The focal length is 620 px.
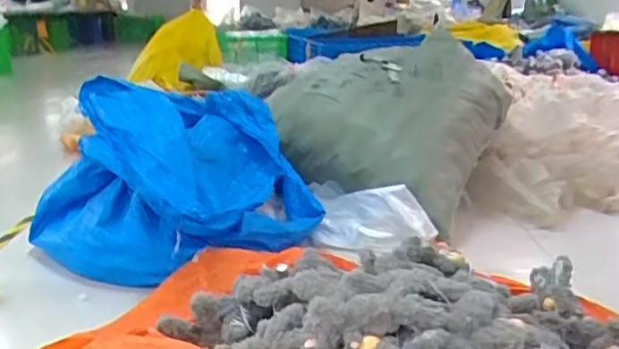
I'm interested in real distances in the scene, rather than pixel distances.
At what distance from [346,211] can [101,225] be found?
728mm

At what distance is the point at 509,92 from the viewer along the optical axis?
8.352 ft

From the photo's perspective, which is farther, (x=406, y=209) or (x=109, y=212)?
(x=406, y=209)

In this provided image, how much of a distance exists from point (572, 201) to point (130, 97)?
5.058ft

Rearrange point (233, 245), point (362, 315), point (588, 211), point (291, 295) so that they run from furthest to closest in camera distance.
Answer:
1. point (588, 211)
2. point (233, 245)
3. point (291, 295)
4. point (362, 315)

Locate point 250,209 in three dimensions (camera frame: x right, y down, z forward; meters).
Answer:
(-0.162, 0.096, 1.695)

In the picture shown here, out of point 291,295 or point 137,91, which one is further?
point 137,91

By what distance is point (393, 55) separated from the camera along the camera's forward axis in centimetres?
208.9

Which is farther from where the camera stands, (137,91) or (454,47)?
(454,47)

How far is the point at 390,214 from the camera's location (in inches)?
75.62

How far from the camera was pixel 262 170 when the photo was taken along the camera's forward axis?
1840mm

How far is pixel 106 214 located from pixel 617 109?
7.036 ft

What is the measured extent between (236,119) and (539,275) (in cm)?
99.1

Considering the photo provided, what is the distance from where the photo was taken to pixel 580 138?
2520 mm

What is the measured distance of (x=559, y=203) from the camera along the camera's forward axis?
217.9 centimetres

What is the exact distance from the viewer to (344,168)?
204.2 cm

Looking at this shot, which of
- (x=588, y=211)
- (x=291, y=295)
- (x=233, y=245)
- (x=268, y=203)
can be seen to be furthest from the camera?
(x=588, y=211)

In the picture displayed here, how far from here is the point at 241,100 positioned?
1924mm

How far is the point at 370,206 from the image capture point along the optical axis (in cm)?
194.6

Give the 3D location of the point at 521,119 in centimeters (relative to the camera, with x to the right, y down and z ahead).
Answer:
(86.9, -22.5, 254.8)

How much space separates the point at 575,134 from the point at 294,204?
1.315 meters

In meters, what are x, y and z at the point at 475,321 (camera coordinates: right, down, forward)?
(0.263, 0.233, 0.989)

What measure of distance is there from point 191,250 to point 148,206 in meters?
0.162
